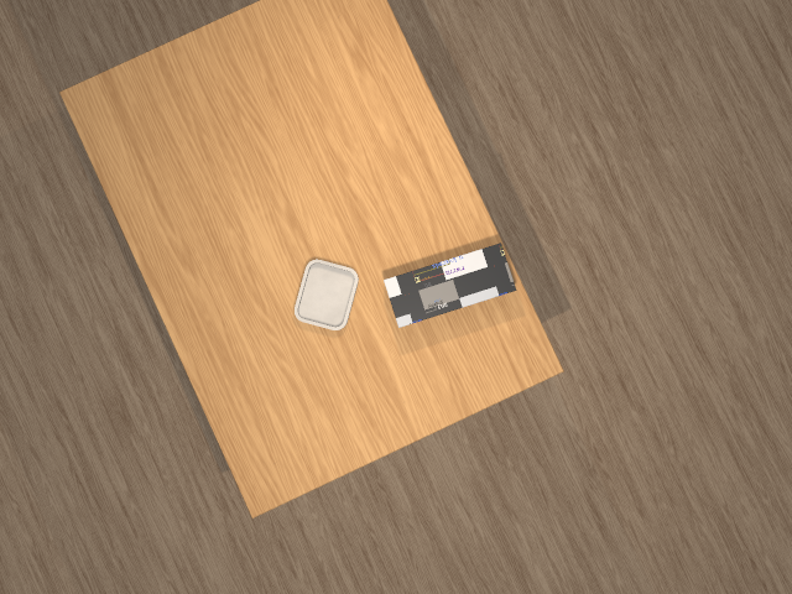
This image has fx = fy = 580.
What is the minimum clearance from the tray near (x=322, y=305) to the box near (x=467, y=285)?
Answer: 49 mm.
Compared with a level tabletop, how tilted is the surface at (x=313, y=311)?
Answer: 0°.
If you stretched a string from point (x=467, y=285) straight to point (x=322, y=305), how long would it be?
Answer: 276 mm.
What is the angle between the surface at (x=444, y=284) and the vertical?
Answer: 90°.
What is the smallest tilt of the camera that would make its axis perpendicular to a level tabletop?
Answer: 2°.
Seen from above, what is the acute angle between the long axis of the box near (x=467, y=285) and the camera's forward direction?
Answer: 73°.
